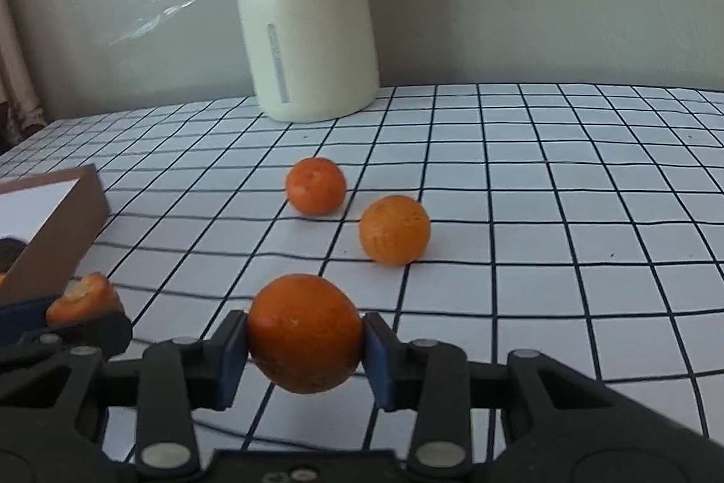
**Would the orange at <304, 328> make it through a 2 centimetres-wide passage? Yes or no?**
no

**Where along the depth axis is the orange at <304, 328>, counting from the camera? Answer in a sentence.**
Along the camera's viewing axis, the orange at <304, 328> is 12.3 centimetres out.

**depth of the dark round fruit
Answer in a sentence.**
The camera depth at the dark round fruit is 27.7 centimetres.

